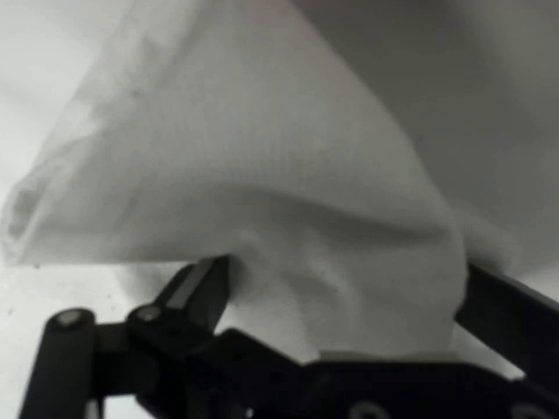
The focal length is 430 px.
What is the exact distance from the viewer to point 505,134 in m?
0.140

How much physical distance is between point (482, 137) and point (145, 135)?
106mm

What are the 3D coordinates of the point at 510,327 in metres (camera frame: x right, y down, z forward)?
(0.066, 0.034, 0.127)

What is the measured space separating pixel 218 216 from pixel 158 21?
62mm

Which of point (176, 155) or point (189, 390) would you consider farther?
point (176, 155)

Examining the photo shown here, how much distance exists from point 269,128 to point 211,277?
49 millimetres

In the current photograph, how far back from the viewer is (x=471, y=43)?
5.12 inches

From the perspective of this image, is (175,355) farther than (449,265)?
No

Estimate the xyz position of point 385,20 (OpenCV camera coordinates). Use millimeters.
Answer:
(31, -56, 129)

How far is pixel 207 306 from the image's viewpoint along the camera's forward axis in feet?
0.422

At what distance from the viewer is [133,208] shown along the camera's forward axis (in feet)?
0.452

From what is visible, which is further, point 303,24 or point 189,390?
point 303,24

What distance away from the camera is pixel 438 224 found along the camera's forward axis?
0.137m

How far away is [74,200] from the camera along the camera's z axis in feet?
0.450

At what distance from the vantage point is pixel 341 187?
0.431 feet

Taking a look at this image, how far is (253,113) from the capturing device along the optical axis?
0.127 meters

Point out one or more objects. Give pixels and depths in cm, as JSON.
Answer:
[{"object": "towel", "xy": [257, 151], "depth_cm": 13.0}]

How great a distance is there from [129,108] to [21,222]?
0.063 m
